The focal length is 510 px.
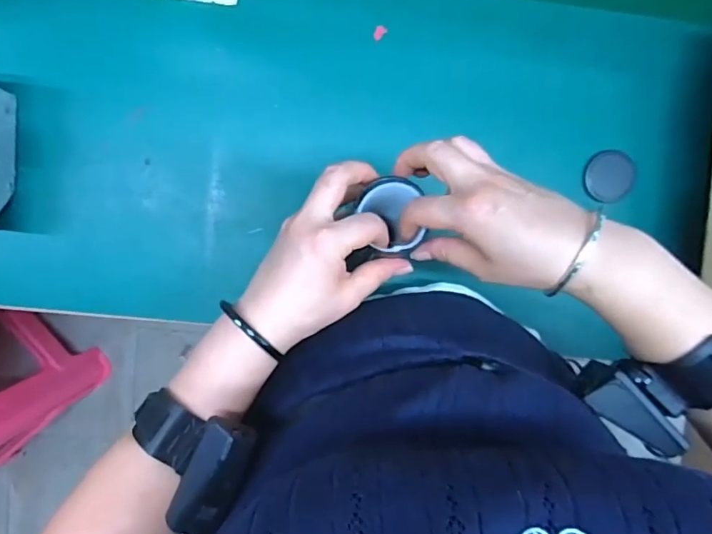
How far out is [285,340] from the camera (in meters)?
0.33

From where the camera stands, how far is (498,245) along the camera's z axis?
317 mm

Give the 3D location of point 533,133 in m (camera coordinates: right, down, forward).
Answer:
(0.182, -0.138, 0.560)

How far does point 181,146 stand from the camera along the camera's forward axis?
0.49 meters

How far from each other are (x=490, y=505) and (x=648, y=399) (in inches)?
7.53

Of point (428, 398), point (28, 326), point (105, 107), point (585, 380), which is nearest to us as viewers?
point (428, 398)

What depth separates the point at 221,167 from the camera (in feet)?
1.62

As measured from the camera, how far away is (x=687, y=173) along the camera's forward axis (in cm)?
53.2

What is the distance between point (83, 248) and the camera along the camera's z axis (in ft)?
1.58

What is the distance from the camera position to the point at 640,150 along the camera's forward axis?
549 millimetres

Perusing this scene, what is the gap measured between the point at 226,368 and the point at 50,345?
2.958 feet

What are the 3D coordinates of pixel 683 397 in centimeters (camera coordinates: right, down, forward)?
(19.4, 7.9, 31.9)

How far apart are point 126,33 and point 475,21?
1.107ft

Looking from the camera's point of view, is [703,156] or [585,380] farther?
[703,156]

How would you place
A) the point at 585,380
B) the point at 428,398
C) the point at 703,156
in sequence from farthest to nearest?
the point at 703,156 > the point at 585,380 > the point at 428,398

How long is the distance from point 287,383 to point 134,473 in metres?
0.11

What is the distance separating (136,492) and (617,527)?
259 millimetres

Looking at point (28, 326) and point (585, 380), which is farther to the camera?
point (28, 326)

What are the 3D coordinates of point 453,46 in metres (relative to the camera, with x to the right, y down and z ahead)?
(0.094, -0.219, 0.531)

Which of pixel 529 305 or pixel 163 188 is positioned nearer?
pixel 163 188

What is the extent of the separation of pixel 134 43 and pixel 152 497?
1.318 ft

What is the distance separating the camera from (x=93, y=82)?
46.6 cm

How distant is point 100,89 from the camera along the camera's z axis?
18.36 inches
